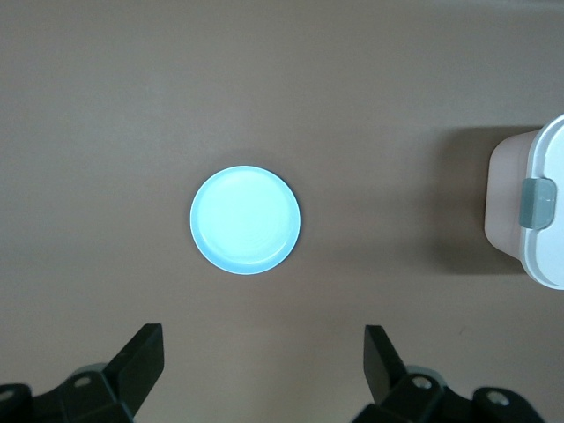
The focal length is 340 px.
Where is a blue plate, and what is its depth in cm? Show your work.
Pixel: (245, 219)
Edge pixels: (189, 220), (300, 220)
Span in the image = 300 - 189 = 111 px
Actual span ≈ 18.7 cm
Depth = focal length × actual span / span in the image = 340 × 18.7 / 111 = 57.3 cm
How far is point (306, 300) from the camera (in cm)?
61.5
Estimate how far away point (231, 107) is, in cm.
56.4
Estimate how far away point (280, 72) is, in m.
0.557
